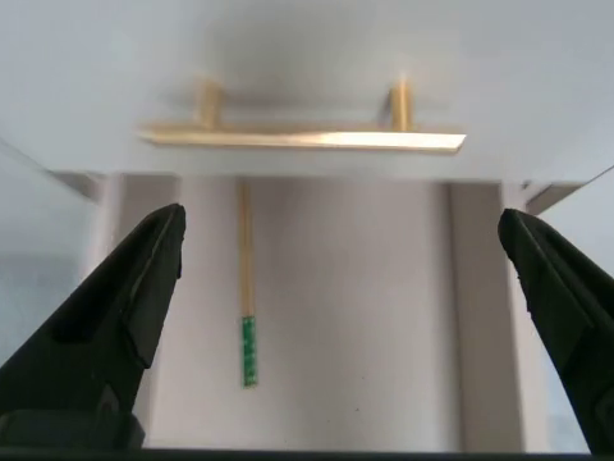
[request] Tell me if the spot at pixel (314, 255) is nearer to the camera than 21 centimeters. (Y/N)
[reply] N.
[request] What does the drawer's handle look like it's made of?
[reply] It looks like gold-coloured metal, perhaps brass.
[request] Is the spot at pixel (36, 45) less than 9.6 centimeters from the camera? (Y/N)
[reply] N.
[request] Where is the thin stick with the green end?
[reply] It is lying in the open drawer.
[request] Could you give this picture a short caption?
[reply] Gripper above an open, nearly empty drawer
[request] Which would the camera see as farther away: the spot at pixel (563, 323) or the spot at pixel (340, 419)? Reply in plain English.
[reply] Of the spot at pixel (563, 323) and the spot at pixel (340, 419), the one farther from the camera is the spot at pixel (340, 419).
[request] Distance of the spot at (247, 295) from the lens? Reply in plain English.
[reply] The camera depth at the spot at (247, 295) is 46.6 centimeters.
